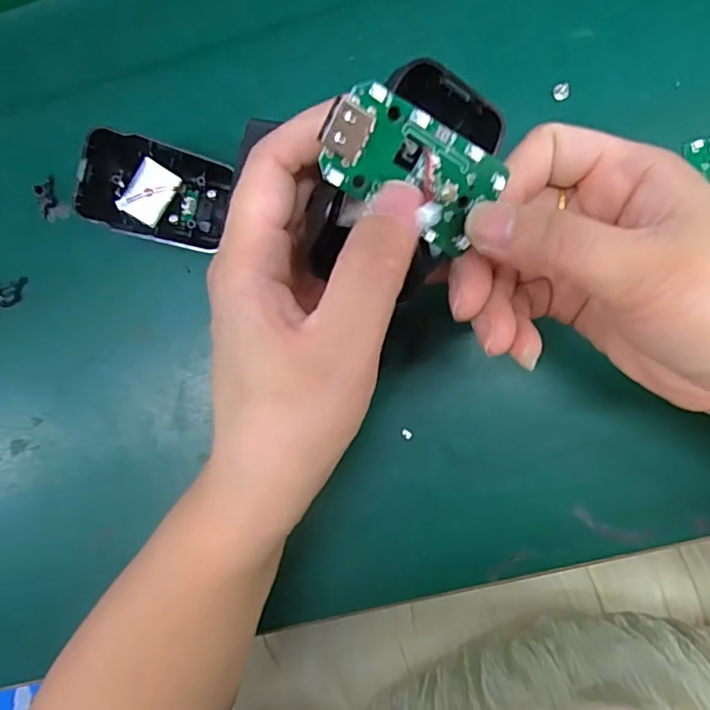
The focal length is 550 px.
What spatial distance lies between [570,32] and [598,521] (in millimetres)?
236

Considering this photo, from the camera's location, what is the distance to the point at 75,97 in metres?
0.29

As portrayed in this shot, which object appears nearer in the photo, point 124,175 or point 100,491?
point 124,175

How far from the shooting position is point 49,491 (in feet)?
0.96

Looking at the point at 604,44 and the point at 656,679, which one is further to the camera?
the point at 604,44

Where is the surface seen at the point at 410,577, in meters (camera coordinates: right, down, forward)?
(0.028, 0.112, 0.277)

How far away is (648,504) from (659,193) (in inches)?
6.39

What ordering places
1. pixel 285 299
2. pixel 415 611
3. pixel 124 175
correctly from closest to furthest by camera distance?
pixel 285 299 → pixel 124 175 → pixel 415 611

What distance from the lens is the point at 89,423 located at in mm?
294

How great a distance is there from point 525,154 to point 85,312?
0.24 metres

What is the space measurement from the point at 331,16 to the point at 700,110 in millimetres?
184

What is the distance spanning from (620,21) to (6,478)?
38.7 centimetres

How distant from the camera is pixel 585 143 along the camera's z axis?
0.18m

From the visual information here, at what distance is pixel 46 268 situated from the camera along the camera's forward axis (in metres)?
0.29

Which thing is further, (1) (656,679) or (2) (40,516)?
(2) (40,516)

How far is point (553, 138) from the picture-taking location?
0.607 feet

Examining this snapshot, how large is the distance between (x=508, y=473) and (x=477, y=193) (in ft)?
0.50

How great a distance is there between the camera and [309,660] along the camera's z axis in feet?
1.00

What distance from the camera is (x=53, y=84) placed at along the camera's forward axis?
0.947ft

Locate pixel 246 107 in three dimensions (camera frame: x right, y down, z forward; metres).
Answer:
(-0.054, -0.123, 0.274)

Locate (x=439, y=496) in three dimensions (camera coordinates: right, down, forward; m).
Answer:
(0.043, 0.071, 0.276)

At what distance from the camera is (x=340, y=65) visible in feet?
0.90

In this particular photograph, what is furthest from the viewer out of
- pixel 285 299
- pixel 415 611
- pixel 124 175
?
pixel 415 611
